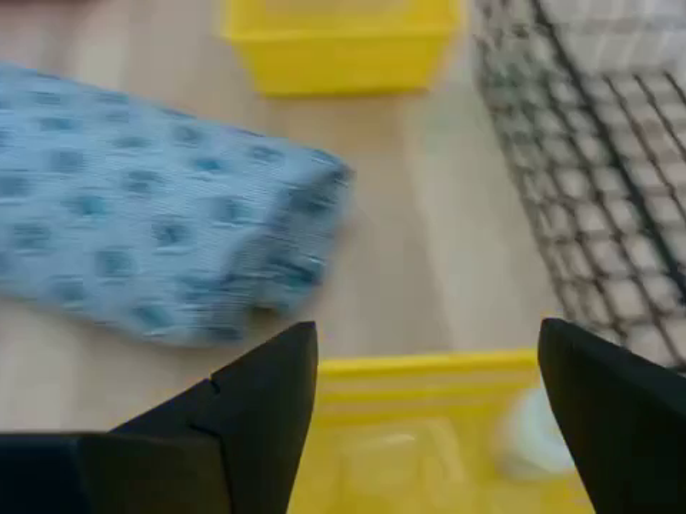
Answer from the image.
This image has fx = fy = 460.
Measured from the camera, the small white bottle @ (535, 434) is 18.0 cm away.
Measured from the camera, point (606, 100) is 33.4 cm away.
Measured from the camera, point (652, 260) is 26.3 cm away.
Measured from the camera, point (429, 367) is 18.4 cm away.
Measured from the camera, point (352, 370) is 18.4 cm away.
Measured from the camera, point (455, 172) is 30.3 cm away.
